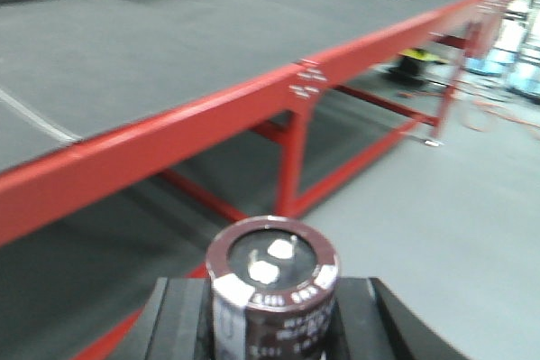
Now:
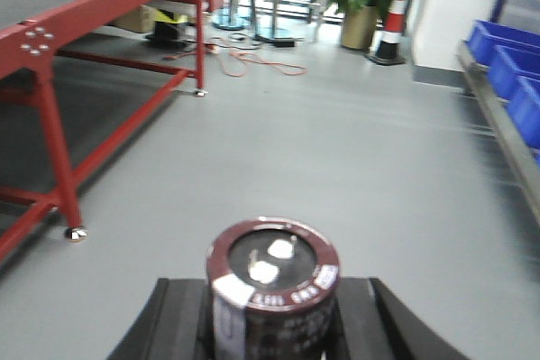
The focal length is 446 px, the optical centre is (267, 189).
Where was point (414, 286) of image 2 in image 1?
[493, 323]
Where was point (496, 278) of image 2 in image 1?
out of view
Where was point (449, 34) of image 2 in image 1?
out of view
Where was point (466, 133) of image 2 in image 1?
out of view
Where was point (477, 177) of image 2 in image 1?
out of view
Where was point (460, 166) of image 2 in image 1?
out of view
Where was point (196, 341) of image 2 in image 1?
on the gripper
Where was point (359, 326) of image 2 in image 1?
on the gripper
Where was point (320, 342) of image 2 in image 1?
on the gripper
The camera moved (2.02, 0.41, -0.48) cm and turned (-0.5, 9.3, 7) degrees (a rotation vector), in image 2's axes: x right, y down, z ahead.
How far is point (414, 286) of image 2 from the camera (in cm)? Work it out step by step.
In image 1: (493, 323)
Lens distortion: small
With the camera's turn undone = (493, 323) rotated by (0.5, -9.3, -7) degrees = (421, 288)
Parallax in x = 421 - 414 = 7 px, too small to triangulate
Estimated depth ≈ 155.5 cm
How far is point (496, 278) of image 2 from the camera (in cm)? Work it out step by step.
In image 1: out of view, so can't triangulate
Estimated depth ≈ 161.2 cm
